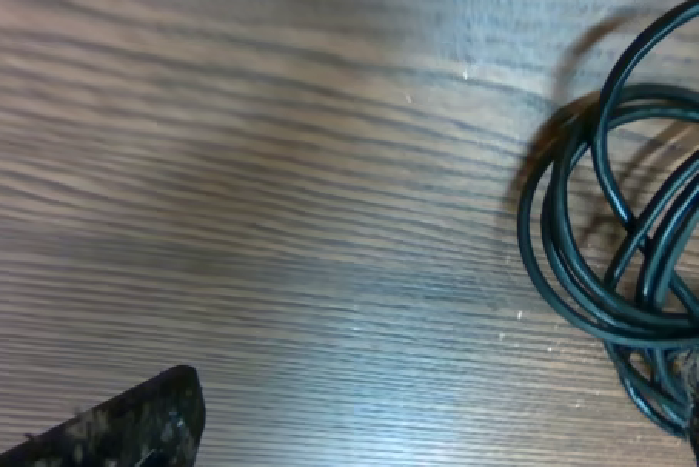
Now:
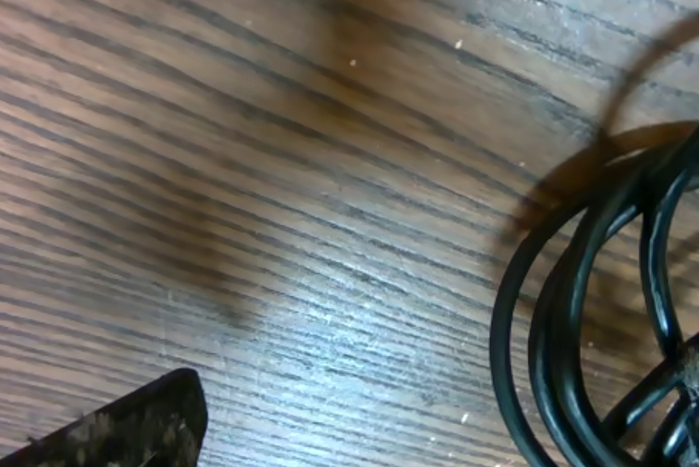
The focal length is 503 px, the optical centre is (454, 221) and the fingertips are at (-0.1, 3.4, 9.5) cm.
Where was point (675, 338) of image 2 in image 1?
[631, 219]
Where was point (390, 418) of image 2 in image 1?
[470, 325]
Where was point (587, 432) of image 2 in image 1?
[593, 287]
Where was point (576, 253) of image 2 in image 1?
[555, 178]
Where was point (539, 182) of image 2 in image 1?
[527, 144]
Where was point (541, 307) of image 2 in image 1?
[543, 217]
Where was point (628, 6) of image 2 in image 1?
[555, 33]
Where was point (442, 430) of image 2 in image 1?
[507, 328]
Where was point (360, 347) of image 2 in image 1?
[442, 276]
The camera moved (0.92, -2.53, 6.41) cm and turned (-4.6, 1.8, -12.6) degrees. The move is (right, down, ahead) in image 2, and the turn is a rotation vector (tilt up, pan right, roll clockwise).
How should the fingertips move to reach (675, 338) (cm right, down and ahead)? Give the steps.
Same point in image 1: (631, 219)
Lens distortion: small
Without the rotation = (631, 219) rotated by (4.6, -1.8, 12.6) degrees = (614, 216)
Disparity in y = 216 - 338 = -122 px
Pixels from centre = 216 - 221 = -5 px
Depth = (focal length × move down - pixels from centre × move ahead) / disparity = (503 × (-2.53) - (-5) × 6.41) / (-122) = (-1272.59 - (-32.05)) / (-122) = -1240.54 / (-122) = 10.2 cm
Right of the camera = (x - centre x) × depth / focal length = (675 - 454) × 10.2 / 503 = 4.5 cm
Down from the camera = (y - centre y) × depth / focal length = (338 - 221) × 10.2 / 503 = 2.4 cm
Offset = (right, down, depth) - fingertips = (4.5, 2.4, 10.2) - (-0.1, 3.4, 9.5) = (4.6, -1.0, 0.7) cm
Between the fingers? maybe
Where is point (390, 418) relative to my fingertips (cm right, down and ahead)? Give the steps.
Same point in image 1: (470, 325)
Lens distortion: small
Without the rotation = (470, 325) rotated by (4.6, -1.8, 12.6) degrees = (436, 283)
Disparity in y = 283 - 418 = -135 px
Pixels from centre = 283 - 221 = 62 px
Depth = (focal length × move down - pixels from centre × move ahead) / disparity = (503 × (-2.53) - 62 × 6.41) / (-135) = (-1272.59 - 397.42) / (-135) = -1670.01 / (-135) = 12.4 cm
Right of the camera = (x - centre x) × depth / focal length = (390 - 454) × 12.4 / 503 = -1.6 cm
Down from the camera = (y - centre y) × depth / focal length = (418 - 221) × 12.4 / 503 = 4.9 cm
Offset = (right, down, depth) - fingertips = (-1.6, 4.9, 12.4) - (-0.1, 3.4, 9.5) = (-1.5, 1.5, 2.9) cm
Between the fingers? no
